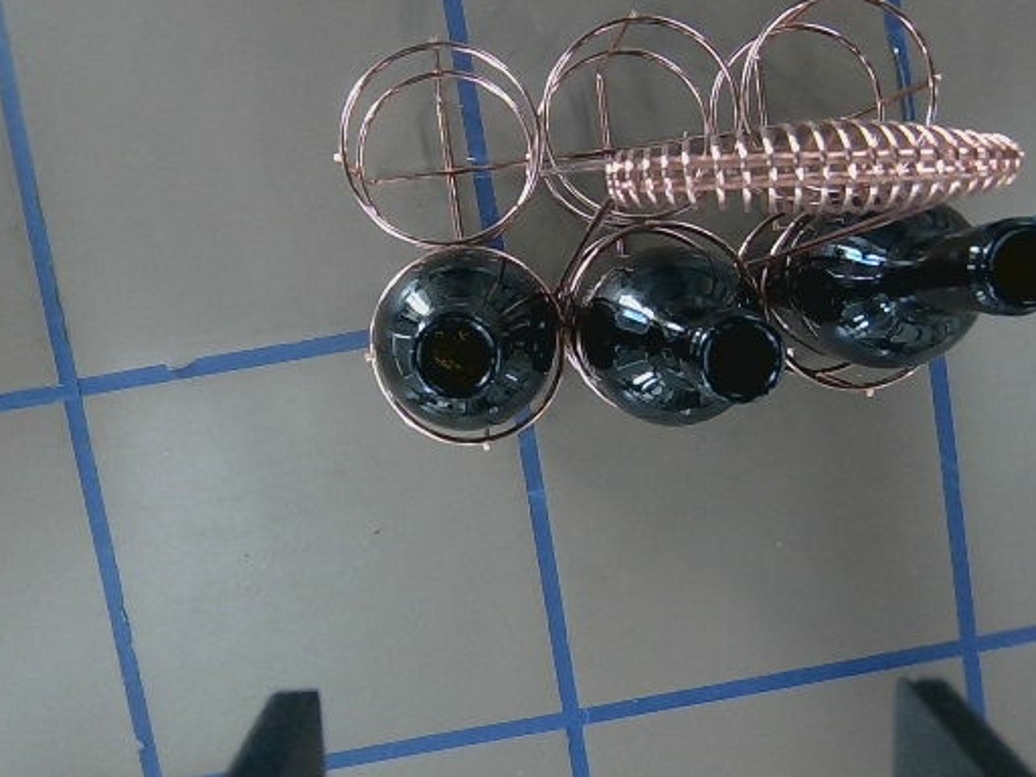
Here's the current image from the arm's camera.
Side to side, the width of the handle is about 1.9 centimetres.
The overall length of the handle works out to 9.4 centimetres.
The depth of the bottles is 31.2 centimetres.
